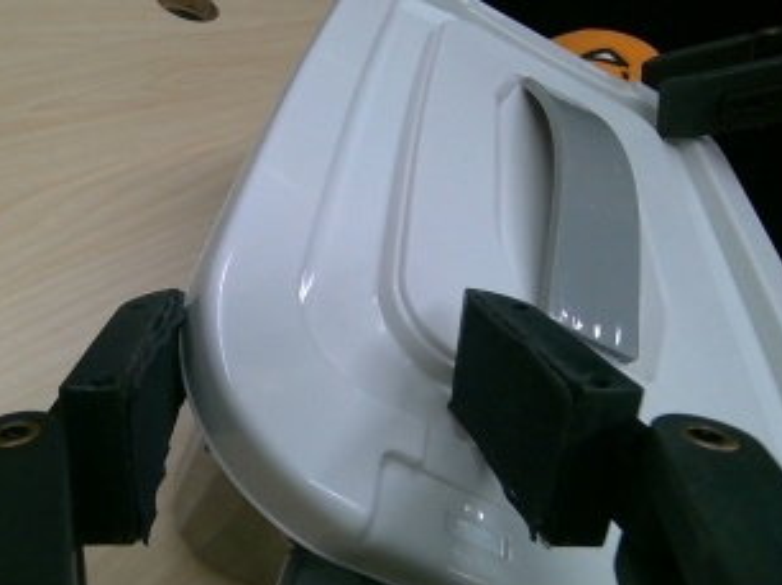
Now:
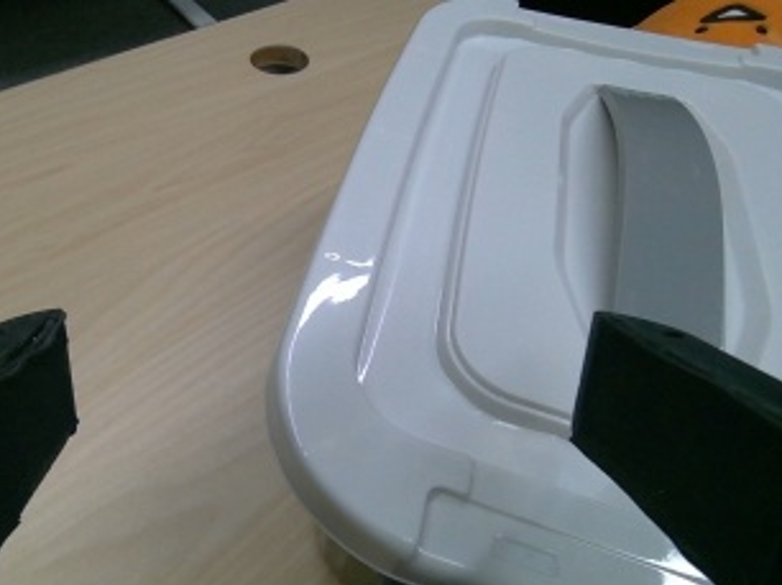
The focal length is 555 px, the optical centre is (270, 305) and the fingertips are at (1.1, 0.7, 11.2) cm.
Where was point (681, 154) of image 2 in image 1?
[605, 151]
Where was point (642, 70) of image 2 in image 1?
[556, 75]
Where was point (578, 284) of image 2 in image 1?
[513, 253]
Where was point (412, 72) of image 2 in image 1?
[356, 16]
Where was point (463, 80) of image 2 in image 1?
[403, 36]
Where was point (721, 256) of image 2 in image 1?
[638, 253]
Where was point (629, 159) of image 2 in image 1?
[558, 143]
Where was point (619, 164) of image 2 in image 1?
[553, 147]
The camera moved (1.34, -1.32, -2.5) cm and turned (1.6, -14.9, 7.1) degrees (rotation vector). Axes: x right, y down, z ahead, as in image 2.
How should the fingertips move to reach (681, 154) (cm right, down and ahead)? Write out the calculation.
In image 1: (605, 151)
Lens distortion: small
Without the rotation = (605, 151) rotated by (-1.6, 14.9, -7.1) degrees = (811, 76)
Shift in x = 811 − 681 = 130 px
Pixels from centre = 811 − 270 = 541 px
Depth = (focal length × move right − pixels from centre × move ahead) / shift = (555 × 1.34 − 541 × (-2.5)) / 130 = (743.7 − (-1352.5)) / 130 = 2096.2 / 130 = 16.1 cm
Right of the camera = (x − centre x) × depth / focal length = (681 − 270) × 16.1 / 555 = 11.9 cm
Down from the camera = (y − centre y) × depth / focal length = (154 − 305) × 16.1 / 555 = -4.4 cm
From the fingertips = (right, down, depth) − fingertips = (11.9, -4.4, 16.1) − (1.1, 0.7, 11.2) = (10.8, -5.1, 4.9) cm
Is that point where the fingertips would close? no
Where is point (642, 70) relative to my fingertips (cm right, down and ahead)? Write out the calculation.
In image 1: (556, 75)
Lens distortion: small
Without the rotation = (556, 75) rotated by (-1.6, 14.9, -7.1) degrees = (728, 3)
Shift in x = 728 − 642 = 86 px
Pixels from centre = 728 − 270 = 458 px
Depth = (focal length × move right − pixels from centre × move ahead) / shift = (555 × 1.34 − 458 × (-2.5)) / 86 = (743.7 − (-1145)) / 86 = 1888.7 / 86 = 22.0 cm
Right of the camera ≈ 15.0 cm
Down from the camera ≈ -9.4 cm
From the fingertips = (right, down, depth) − fingertips = (15.0, -9.4, 22.0) − (1.1, 0.7, 11.2) = (13.9, -10.1, 10.8) cm
Is that point where the fingertips would close? no
